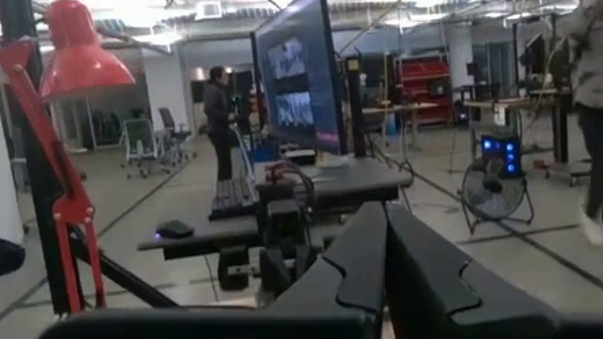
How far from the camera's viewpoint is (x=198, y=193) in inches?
67.10

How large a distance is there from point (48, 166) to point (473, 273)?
716 mm

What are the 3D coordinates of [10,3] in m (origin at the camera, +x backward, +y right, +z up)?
(-0.647, -0.411, 0.236)

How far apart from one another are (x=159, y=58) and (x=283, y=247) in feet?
16.61

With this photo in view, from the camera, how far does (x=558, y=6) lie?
510.7 cm

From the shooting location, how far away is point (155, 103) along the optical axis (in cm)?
535.5

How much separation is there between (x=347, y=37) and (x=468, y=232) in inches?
112.24

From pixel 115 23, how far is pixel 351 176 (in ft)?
14.88

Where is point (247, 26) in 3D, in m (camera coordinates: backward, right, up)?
(-5.125, -0.622, 1.667)

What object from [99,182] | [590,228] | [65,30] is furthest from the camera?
[99,182]

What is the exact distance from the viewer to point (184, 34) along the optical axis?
16.732 ft

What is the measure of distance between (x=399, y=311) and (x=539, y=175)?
568.4 centimetres

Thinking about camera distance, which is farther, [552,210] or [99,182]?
[99,182]

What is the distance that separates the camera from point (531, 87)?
490.2 centimetres

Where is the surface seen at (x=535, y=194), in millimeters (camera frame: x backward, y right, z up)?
(-4360, 2425, -263)

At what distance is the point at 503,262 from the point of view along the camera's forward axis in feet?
9.72

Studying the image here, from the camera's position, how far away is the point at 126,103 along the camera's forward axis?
541.7 centimetres

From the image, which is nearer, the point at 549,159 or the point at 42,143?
the point at 42,143

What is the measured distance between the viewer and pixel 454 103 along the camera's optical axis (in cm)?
541.1

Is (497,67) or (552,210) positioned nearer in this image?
(552,210)

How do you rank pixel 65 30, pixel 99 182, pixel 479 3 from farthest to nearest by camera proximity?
pixel 99 182 > pixel 479 3 > pixel 65 30

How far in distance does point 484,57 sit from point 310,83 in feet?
15.95

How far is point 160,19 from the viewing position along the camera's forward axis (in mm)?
5021
